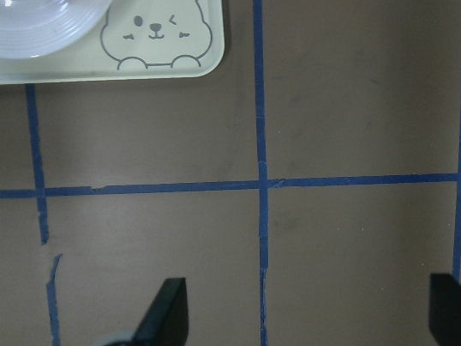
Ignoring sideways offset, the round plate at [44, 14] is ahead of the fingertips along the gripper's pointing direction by 10.5 in.
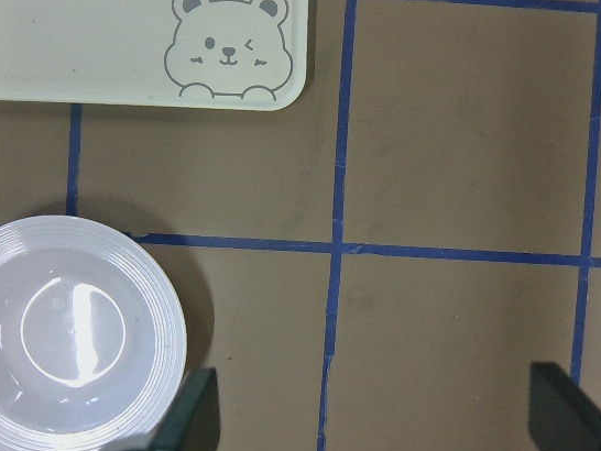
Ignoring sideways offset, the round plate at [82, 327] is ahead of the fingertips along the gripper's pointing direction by 11.9 in.
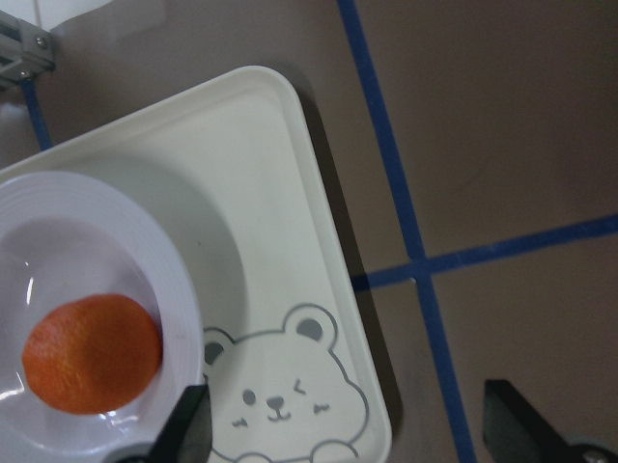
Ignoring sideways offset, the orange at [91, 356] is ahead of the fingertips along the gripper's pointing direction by 3.3 in.
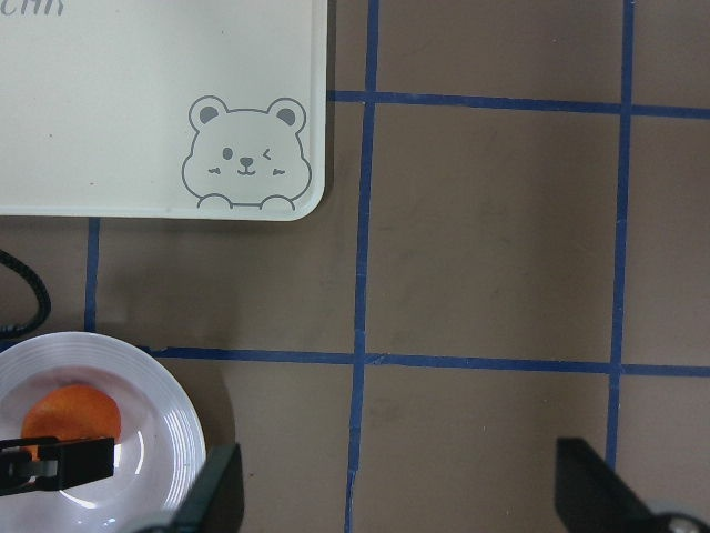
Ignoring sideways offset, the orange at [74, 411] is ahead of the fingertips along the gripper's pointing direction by 9.5 in.
